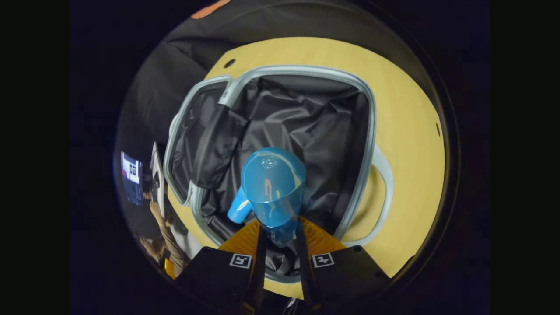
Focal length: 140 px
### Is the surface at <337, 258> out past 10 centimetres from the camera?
no

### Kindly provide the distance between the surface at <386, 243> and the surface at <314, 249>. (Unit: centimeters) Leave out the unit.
24.1

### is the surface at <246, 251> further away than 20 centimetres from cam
no

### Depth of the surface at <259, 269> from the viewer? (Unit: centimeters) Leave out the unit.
6.9

